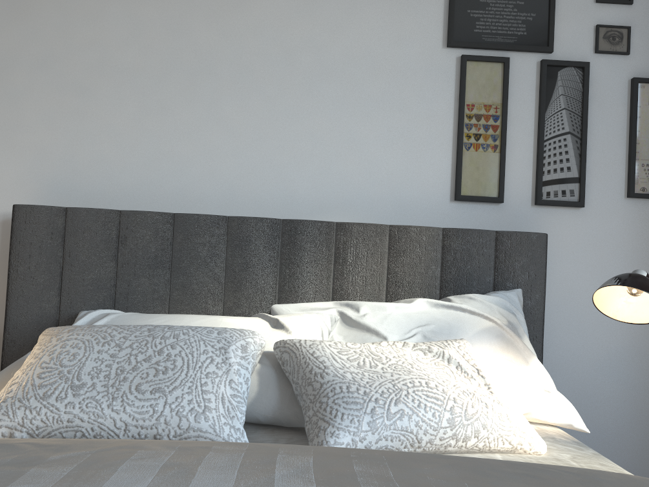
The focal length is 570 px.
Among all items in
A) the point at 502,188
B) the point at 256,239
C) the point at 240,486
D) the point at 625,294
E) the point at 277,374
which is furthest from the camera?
the point at 502,188

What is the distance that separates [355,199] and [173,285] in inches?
26.2

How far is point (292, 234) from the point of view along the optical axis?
1787 mm

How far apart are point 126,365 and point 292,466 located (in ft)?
1.63

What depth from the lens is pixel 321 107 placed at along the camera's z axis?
1977 millimetres

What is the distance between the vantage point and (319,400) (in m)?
1.11

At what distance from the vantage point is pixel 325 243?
5.87 feet

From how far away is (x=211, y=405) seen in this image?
107 cm

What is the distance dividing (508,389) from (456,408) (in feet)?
1.18

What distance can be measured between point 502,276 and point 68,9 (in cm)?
171

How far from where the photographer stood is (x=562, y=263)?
196 centimetres

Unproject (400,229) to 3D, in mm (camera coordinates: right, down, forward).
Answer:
(237, -43, 1795)

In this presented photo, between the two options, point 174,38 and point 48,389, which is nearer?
point 48,389

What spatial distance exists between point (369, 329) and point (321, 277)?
254mm

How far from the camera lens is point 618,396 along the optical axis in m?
1.94

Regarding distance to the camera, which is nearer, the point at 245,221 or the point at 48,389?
the point at 48,389

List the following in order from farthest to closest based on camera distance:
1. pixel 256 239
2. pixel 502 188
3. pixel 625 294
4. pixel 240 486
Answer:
pixel 502 188
pixel 256 239
pixel 625 294
pixel 240 486

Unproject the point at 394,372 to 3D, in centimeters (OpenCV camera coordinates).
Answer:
(15, 27, 120)

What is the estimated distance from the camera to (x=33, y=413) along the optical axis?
1034 millimetres

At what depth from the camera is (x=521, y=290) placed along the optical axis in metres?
1.78

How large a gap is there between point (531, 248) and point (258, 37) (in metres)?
1.15

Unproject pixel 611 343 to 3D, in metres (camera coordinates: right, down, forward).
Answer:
(0.98, 0.34, 1.95)

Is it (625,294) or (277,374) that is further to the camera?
(625,294)
